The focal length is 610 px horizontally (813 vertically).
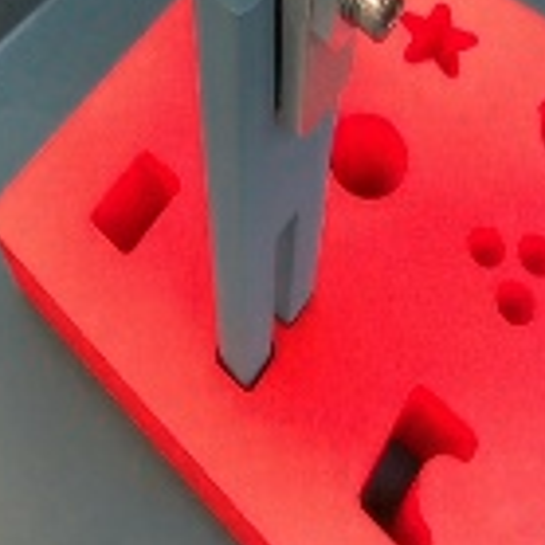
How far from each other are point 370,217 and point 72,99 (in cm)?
18.6

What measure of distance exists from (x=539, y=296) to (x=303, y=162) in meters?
0.123

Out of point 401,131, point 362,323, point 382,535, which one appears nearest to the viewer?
point 382,535

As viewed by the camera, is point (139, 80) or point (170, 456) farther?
point (139, 80)

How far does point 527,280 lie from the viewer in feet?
0.812

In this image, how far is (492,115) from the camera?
27.8 cm

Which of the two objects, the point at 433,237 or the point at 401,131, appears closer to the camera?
the point at 433,237

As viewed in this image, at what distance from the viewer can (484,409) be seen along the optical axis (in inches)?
9.00

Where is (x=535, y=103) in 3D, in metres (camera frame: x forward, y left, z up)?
(0.281, -0.120, 0.058)

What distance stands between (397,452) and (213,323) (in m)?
0.091

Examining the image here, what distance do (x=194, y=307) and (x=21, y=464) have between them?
9.8cm

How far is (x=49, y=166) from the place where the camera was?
265 mm

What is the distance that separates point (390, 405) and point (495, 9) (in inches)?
6.63

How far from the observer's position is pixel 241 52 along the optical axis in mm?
121

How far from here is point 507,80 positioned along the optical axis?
0.285 metres

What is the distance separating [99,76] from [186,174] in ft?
0.391

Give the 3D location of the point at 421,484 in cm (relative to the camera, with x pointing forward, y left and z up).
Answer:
(21.9, -5.1, -5.4)

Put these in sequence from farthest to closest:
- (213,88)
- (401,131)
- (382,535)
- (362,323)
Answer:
(401,131), (362,323), (382,535), (213,88)

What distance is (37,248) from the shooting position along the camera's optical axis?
250 millimetres

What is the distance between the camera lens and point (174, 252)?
250 mm

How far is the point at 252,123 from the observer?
0.456 feet

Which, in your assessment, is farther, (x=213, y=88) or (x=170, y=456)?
(x=170, y=456)

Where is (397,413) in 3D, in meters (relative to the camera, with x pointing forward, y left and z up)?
(0.228, -0.045, -0.038)
